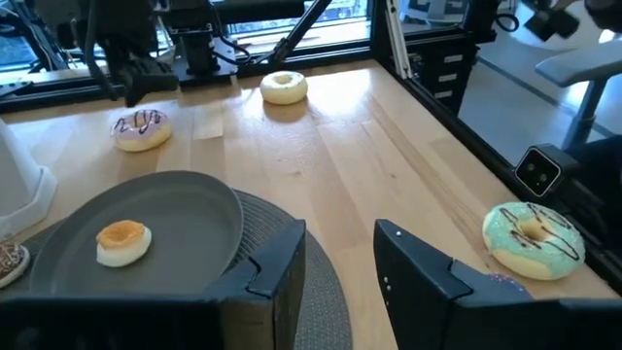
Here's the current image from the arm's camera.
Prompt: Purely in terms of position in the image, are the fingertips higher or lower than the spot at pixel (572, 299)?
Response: higher

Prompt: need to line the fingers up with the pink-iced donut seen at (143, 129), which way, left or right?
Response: left

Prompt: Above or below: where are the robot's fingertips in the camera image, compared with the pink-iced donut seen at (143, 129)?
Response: below

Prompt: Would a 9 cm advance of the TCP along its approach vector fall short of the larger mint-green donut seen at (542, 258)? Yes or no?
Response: yes

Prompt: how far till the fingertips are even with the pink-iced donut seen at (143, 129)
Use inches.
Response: about 13.6 in

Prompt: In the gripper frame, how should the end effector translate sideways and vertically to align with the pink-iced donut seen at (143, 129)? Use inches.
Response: left by 10.0 in, then down by 1.2 in

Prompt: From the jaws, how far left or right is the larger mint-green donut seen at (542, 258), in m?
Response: right by 0.194 m

